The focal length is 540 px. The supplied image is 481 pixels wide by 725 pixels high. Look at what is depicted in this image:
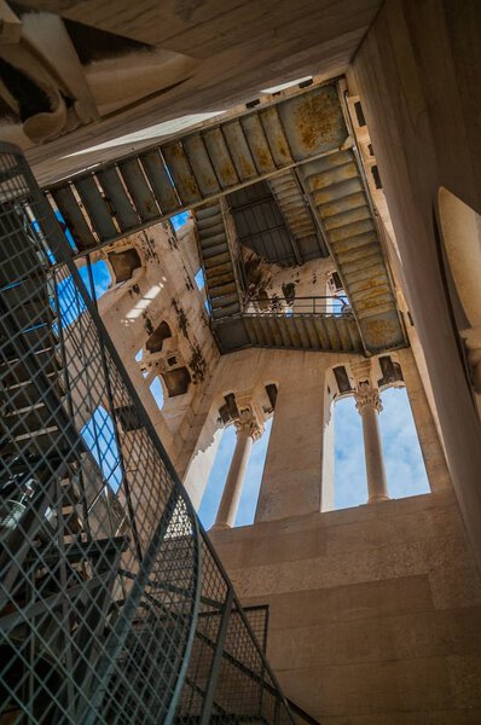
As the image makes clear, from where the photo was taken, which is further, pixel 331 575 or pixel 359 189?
pixel 359 189

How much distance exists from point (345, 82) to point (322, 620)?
30.7 feet

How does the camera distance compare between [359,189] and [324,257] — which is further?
[324,257]

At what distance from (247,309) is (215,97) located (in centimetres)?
1501

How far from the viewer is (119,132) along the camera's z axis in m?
4.21

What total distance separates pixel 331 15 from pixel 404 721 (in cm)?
621

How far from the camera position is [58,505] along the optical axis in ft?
10.6

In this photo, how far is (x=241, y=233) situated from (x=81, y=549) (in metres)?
24.4

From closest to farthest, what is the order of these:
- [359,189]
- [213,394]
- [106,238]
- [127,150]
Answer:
[127,150] < [106,238] < [359,189] < [213,394]

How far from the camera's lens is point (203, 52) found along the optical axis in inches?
122

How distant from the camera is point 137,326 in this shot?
13836 millimetres

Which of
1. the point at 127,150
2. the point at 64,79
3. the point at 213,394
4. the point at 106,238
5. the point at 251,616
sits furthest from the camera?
the point at 213,394

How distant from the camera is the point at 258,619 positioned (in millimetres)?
6938

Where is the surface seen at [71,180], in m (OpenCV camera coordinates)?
(-3.02, -3.25, 9.58)

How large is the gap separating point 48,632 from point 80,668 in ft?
1.22

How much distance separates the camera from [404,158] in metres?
3.46

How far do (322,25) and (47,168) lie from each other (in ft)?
9.01

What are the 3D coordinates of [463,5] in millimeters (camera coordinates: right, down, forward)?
(794, -1272, 1908)

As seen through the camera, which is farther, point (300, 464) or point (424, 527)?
point (300, 464)

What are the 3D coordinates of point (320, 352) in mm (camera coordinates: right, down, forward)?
(2346, -300, 15633)

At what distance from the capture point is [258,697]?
545cm

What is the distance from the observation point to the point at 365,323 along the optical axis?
14.5 meters

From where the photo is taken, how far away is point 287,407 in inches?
515
